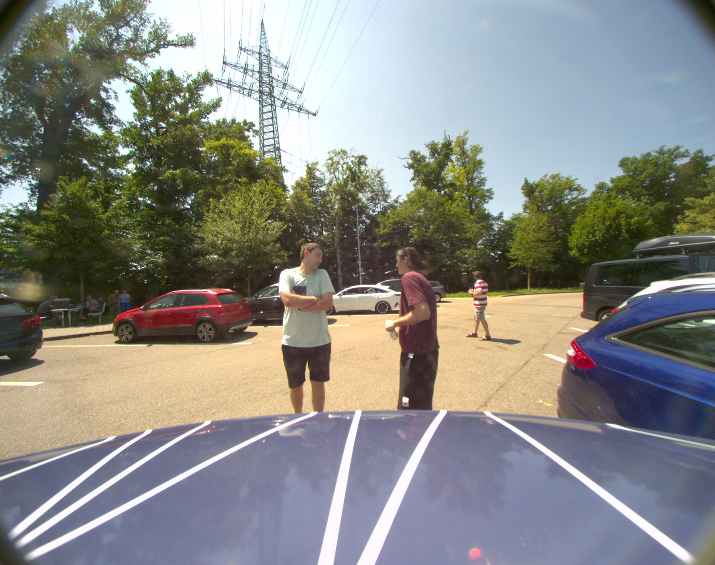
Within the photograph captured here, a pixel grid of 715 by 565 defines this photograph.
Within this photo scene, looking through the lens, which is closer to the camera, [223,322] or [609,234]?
[223,322]

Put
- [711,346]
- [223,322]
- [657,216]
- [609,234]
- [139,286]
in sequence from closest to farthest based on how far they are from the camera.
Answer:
[711,346], [223,322], [139,286], [609,234], [657,216]

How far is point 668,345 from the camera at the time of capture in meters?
1.37

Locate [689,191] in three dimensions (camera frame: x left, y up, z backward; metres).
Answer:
(-56.54, 15.95, -42.92)

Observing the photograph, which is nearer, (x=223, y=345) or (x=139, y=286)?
(x=223, y=345)

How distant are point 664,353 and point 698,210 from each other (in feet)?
74.2

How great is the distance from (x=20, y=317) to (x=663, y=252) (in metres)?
14.3

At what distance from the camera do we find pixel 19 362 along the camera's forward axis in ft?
18.2

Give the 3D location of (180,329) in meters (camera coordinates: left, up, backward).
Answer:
(4.87, -1.22, -6.87)

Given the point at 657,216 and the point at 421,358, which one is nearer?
the point at 421,358

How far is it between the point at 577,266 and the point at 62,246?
170 ft

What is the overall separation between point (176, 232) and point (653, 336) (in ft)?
83.9

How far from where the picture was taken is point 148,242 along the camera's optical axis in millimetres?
23178

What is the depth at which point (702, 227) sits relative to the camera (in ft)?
48.0

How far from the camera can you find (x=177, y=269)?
2022 centimetres

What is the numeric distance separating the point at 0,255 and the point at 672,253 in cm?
3006

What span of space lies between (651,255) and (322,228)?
26.7m

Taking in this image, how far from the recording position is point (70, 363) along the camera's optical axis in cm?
588

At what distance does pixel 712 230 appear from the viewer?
45.1 ft

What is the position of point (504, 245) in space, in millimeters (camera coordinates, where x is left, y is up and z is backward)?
(-19668, 5382, -33865)

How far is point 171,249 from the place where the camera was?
19.4 metres

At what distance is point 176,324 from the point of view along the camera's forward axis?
22.6ft

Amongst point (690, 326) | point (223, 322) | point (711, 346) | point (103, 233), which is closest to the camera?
point (711, 346)
